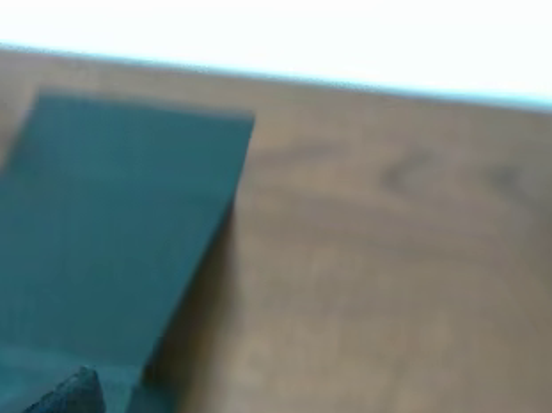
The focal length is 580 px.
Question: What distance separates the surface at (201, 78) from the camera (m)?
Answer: 0.552 metres

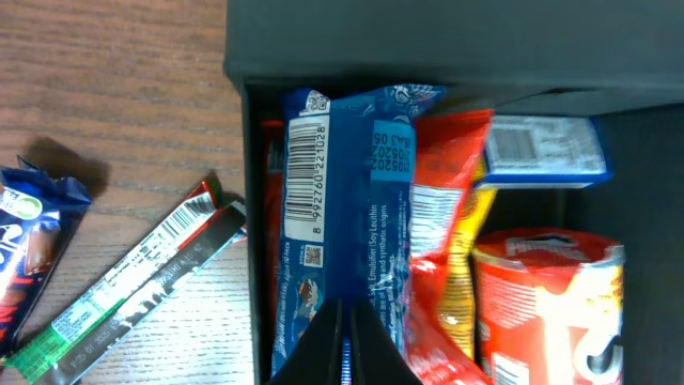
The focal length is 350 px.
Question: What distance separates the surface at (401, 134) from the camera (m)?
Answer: 0.108 metres

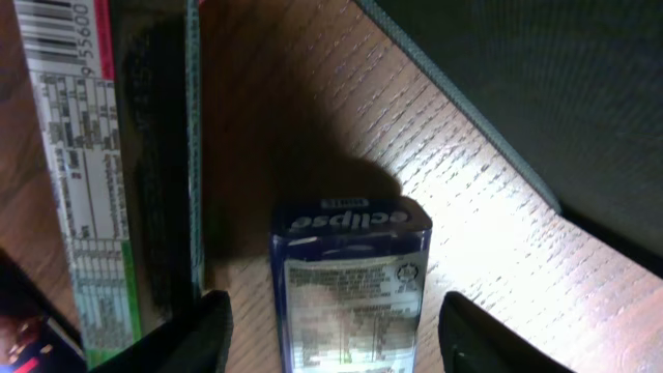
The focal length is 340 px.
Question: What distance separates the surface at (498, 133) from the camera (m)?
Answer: 0.096 metres

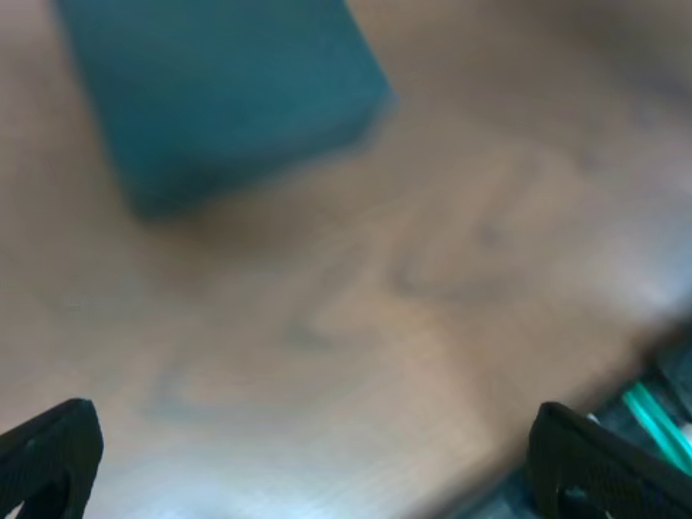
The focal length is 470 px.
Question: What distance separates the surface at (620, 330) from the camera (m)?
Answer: 0.432 metres

